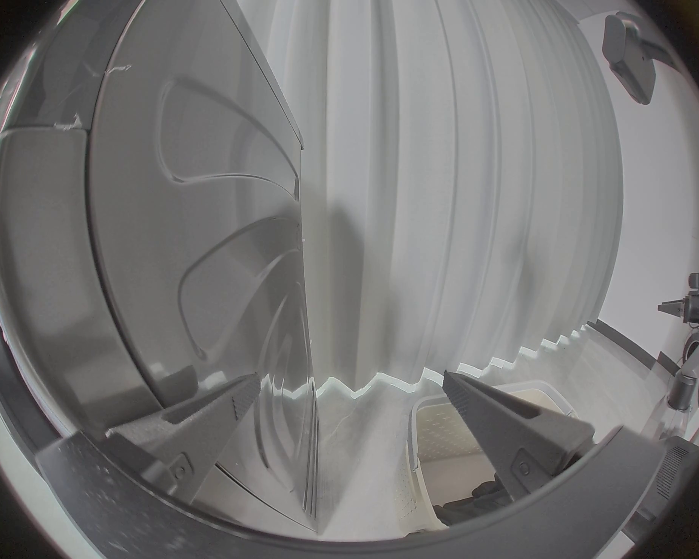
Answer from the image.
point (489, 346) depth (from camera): 73.8 cm
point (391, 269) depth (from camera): 65.0 cm
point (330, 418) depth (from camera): 62.0 cm
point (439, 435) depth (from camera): 38.4 cm
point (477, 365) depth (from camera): 78.7 cm
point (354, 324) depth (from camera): 61.7 cm
